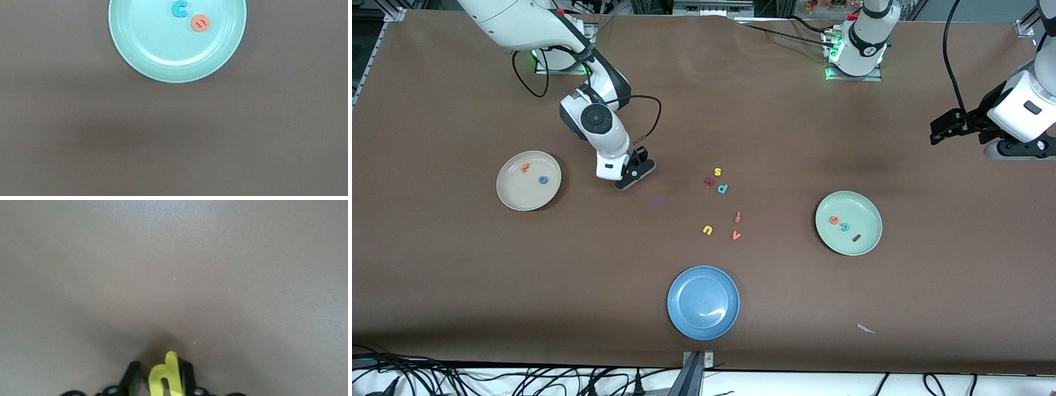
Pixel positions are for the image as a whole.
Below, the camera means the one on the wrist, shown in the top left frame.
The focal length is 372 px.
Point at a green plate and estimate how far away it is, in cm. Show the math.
Pixel: (150, 51)
Opposite edges: (108, 14), (246, 14)
Size in the image = 246 − 108 = 138 px
Real size ≈ 19.7 cm
Distance from the camera = focal length × real size ÷ size in the image = 372 × 19.7 ÷ 138 = 53.1 cm
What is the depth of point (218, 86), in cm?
57.4
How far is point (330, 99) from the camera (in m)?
0.574
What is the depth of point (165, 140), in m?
0.592
